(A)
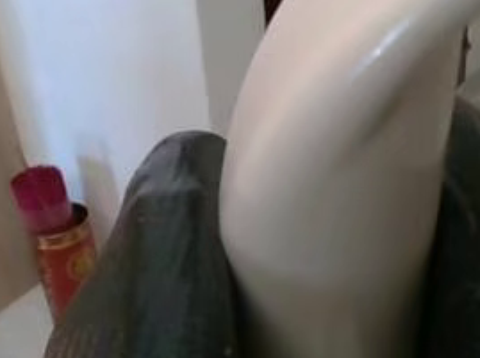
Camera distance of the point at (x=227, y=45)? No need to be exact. Around 91 cm.
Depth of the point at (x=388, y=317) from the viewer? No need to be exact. Around 7 cm.
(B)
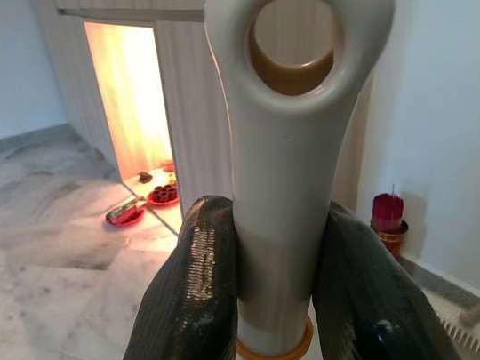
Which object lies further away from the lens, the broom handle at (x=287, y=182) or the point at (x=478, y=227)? The point at (x=478, y=227).
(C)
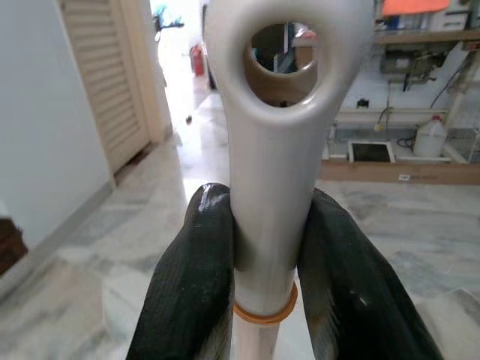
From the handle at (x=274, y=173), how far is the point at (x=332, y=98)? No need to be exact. Around 2 cm.
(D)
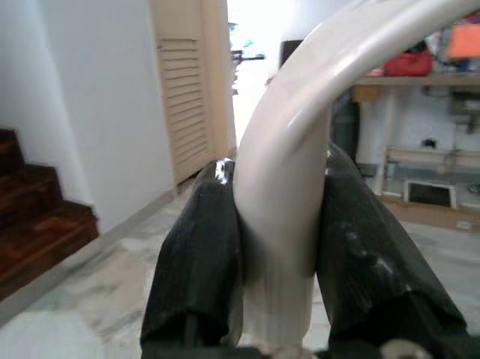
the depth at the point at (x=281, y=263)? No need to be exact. Around 7 cm.
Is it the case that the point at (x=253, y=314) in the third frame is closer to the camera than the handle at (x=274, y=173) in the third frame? No.
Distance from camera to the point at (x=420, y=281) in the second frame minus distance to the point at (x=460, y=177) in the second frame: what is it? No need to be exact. Around 17 cm.
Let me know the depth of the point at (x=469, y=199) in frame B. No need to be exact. Around 86 cm.
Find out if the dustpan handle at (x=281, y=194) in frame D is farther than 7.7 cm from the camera No.
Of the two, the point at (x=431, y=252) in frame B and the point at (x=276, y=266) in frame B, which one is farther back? The point at (x=431, y=252) in frame B.
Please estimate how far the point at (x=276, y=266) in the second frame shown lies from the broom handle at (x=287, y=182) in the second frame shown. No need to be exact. Around 2 cm.
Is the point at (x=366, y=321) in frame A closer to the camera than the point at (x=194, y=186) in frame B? Yes.
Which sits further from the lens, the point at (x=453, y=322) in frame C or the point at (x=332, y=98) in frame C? The point at (x=453, y=322) in frame C.
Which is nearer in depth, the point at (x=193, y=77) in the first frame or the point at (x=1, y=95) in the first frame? The point at (x=193, y=77) in the first frame.
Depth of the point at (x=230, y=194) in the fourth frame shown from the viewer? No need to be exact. Around 7 cm.
